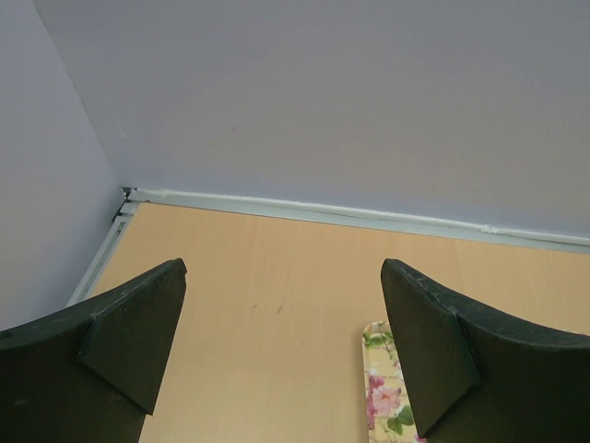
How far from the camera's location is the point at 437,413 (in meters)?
0.095

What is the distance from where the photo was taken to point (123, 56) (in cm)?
44.4

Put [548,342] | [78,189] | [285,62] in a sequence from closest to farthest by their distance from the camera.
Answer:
[548,342], [285,62], [78,189]

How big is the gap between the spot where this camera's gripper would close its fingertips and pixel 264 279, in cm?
36.2

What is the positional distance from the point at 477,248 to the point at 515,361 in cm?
54.9

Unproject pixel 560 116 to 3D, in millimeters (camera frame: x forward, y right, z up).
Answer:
(429, 316, 132)

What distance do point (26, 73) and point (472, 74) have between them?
0.508 m

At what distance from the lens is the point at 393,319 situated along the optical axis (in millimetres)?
138

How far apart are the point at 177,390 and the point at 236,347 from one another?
3.16 inches

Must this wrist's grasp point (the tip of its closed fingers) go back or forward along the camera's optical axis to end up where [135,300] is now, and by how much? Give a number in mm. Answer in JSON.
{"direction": "back", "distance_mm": 45}

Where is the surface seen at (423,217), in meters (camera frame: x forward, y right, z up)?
(0.586, 0.205, 0.015)

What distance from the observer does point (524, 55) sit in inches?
15.05

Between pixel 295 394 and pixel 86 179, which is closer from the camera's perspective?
pixel 295 394

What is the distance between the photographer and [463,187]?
0.534 meters

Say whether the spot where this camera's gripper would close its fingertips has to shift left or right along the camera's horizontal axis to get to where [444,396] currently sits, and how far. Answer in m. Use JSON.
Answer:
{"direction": "right", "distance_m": 0.043}

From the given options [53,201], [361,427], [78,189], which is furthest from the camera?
[78,189]

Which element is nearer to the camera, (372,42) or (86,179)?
(372,42)

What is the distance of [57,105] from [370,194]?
449mm

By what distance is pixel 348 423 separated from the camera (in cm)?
39.0

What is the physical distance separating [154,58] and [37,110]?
15.2cm

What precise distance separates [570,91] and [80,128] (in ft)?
2.053

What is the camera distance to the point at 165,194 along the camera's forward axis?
612mm

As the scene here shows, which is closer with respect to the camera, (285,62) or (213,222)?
(285,62)

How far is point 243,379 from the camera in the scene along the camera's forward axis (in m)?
0.416

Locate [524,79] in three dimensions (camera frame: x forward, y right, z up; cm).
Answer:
(40.1, 25.5, 16.5)

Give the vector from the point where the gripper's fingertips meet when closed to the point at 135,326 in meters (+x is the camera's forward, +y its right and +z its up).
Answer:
(-0.044, -0.042, -0.013)

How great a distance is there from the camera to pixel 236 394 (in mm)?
405
